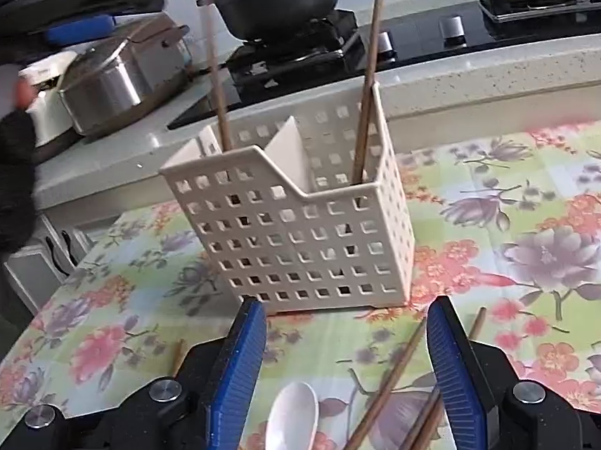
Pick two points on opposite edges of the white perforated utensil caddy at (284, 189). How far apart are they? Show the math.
Real size ≈ 16.0 cm
Endpoints: (267, 110), (311, 309)
Apparent size = √((311 - 267)² + (309 - 110)²) = 204 px
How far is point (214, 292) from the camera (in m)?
0.403
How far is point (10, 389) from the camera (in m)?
0.344
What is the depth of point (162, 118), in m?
0.774
